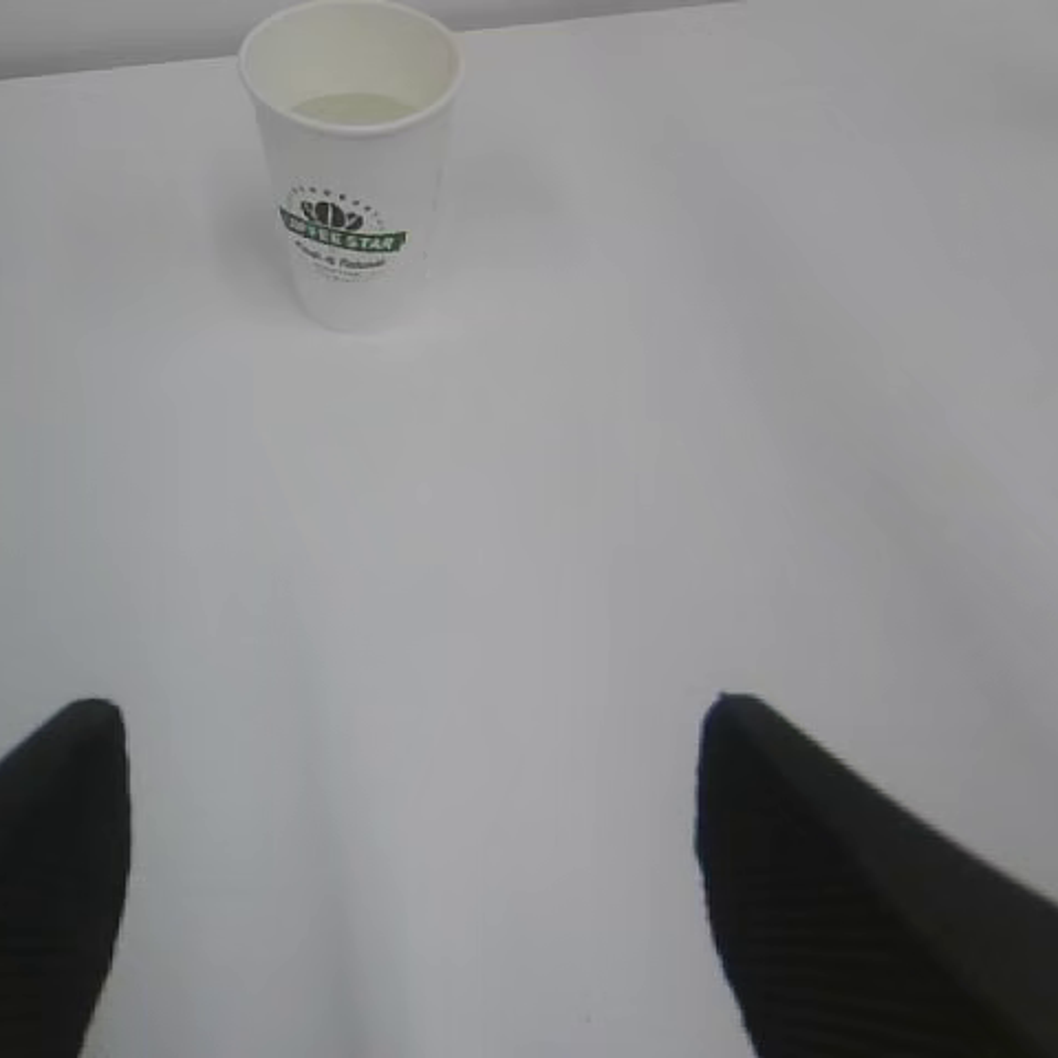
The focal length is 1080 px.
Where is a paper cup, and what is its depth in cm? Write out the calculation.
Pixel: (351, 164)
Endpoints: (267, 166), (444, 166)
Span in the image = 444 - 267 = 177 px
Real span ≈ 6.8 cm
Distance = focal length · real span / span in the image = 1080 · 6.8 / 177 = 41.5 cm
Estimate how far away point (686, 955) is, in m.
0.326
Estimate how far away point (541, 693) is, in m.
0.379
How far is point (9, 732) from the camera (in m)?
0.369
